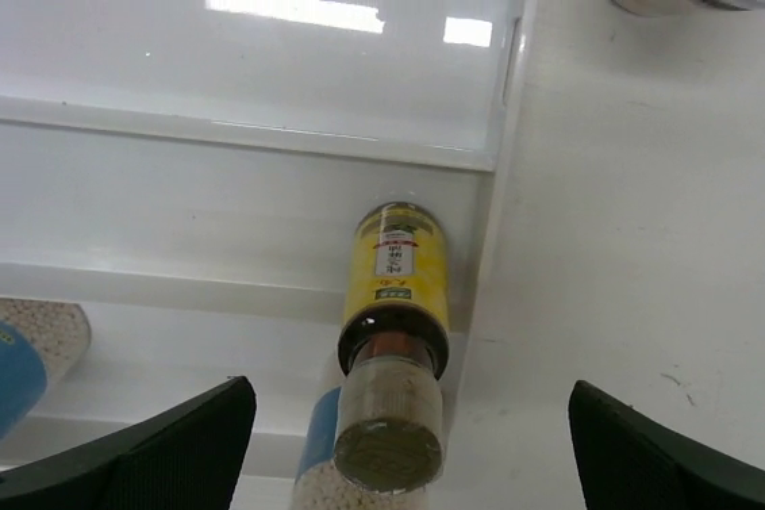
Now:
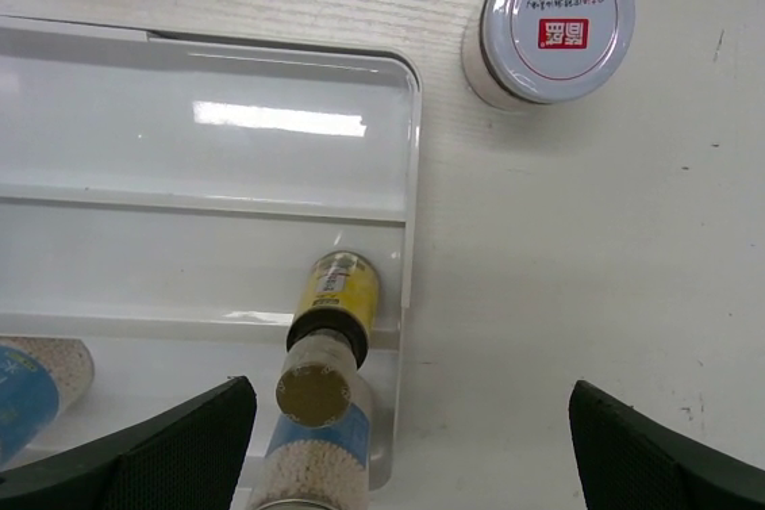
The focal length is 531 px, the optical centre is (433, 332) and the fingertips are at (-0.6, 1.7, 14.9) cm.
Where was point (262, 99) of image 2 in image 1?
out of view
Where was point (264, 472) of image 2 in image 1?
[299, 500]
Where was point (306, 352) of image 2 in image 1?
[377, 393]
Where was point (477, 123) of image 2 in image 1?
[595, 34]
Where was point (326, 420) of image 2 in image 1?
[405, 486]
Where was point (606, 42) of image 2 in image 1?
out of view
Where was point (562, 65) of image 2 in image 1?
out of view
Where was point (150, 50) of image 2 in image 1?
out of view
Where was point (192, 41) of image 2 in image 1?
out of view
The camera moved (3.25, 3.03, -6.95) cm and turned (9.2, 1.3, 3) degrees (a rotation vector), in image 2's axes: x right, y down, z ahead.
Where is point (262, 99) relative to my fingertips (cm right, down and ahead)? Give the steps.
Same point in image 1: out of view, so can't triangulate
Estimated depth ≈ 29.5 cm
Right of the camera ≈ -9.5 cm
Down from the camera ≈ -13.1 cm
Offset = (right, down, depth) - fingertips = (-9.5, -13.1, 29.5) - (-0.6, 1.7, 14.9) = (-8.9, -14.8, 14.6) cm
Is that point where the fingertips would close? no
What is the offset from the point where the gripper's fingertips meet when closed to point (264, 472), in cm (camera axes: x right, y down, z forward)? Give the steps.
Same point in image 1: (299, 500)
Lens distortion: small
Corrected for the turn = (299, 500) rotated by (-9.2, -1.3, -3) degrees = (288, 609)
Disparity in y = 609 - 472 = 137 px
Pixels from centre = 609 - 332 = 277 px
Depth = (focal length · move down - pixels from centre · move ahead) / disparity = (531 · 3.03 - 277 · (-6.95)) / 137 = (1608.93 - (-1925.15)) / 137 = 3534.08 / 137 = 25.8 cm
Right of the camera = (x - centre x) · depth / focal length = (264 - 433) · 25.8 / 531 = -8.2 cm
Down from the camera = (y - centre y) · depth / focal length = (472 - 332) · 25.8 / 531 = 6.8 cm
Offset = (right, down, depth) - fingertips = (-8.2, 6.8, 25.8) - (-0.6, 1.7, 14.9) = (-7.6, 5.1, 10.9) cm
Is that point where the fingertips would close? no
